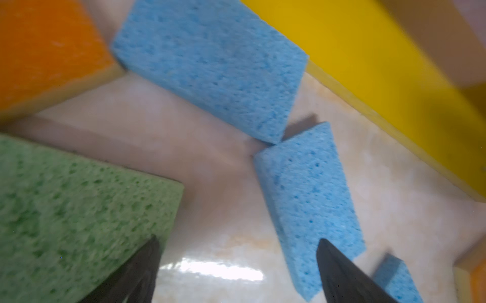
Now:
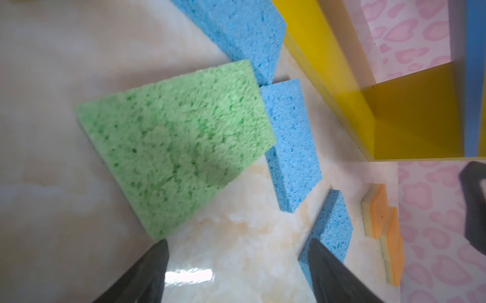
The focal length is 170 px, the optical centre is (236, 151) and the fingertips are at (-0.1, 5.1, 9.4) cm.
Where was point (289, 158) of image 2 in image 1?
[306, 232]
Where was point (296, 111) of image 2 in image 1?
[320, 168]
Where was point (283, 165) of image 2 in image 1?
[294, 243]
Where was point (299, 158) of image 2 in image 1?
[323, 229]
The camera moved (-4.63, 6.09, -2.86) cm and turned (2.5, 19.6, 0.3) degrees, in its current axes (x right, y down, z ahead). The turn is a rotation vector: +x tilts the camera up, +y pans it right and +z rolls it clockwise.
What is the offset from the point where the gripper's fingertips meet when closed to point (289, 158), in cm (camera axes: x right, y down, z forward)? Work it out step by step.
Match in image 1: (306, 232)
Lens distortion: small
Without the rotation = (306, 232) rotated by (-2.5, -19.6, -0.3) degrees = (245, 235)
Disparity in y = 235 - 158 = 77 px
Pixels from centre = 235 - 151 = 84 px
Depth = (focal length * move down - pixels from centre * move ahead) / disparity = (170 * 6.09 - 84 * (-2.86)) / 77 = (1035.3 - (-240.24)) / 77 = 1275.54 / 77 = 16.6 cm
Right of the camera = (x - centre x) * depth / focal length = (289 - 236) * 16.6 / 170 = 5.2 cm
Down from the camera = (y - centre y) * depth / focal length = (158 - 151) * 16.6 / 170 = 0.7 cm
From the fingertips = (right, down, depth) - fingertips = (5.2, 0.7, 16.6) - (-0.1, 5.1, 9.4) = (5.3, -4.4, 7.2) cm
Between the fingers? no
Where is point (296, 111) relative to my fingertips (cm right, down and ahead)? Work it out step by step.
Match in image 1: (320, 168)
Lens distortion: small
Without the rotation = (320, 168) rotated by (-2.5, -19.6, -0.3) degrees = (256, 173)
Disparity in y = 173 - 111 = 62 px
Pixels from centre = 173 - 151 = 22 px
Depth = (focal length * move down - pixels from centre * move ahead) / disparity = (170 * 6.09 - 22 * (-2.86)) / 62 = (1035.3 - (-62.92)) / 62 = 1098.22 / 62 = 17.7 cm
Right of the camera ~ 6.2 cm
Down from the camera ~ -3.9 cm
From the fingertips = (right, down, depth) - fingertips = (6.2, -3.9, 17.7) - (-0.1, 5.1, 9.4) = (6.3, -9.0, 8.3) cm
Between the fingers? no
